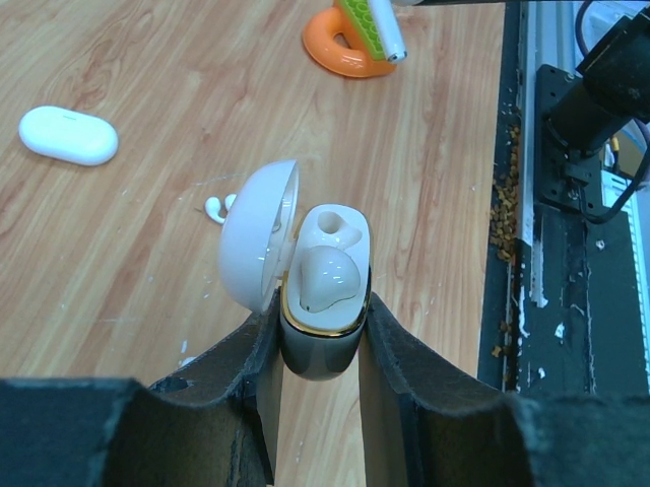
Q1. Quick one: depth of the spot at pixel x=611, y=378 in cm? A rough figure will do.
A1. 35

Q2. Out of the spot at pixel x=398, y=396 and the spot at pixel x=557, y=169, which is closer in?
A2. spot at pixel x=398, y=396

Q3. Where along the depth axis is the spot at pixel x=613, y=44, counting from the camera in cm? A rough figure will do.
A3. 36

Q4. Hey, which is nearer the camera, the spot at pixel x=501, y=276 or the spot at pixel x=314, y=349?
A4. spot at pixel x=314, y=349

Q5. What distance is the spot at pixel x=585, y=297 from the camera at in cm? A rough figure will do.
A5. 38

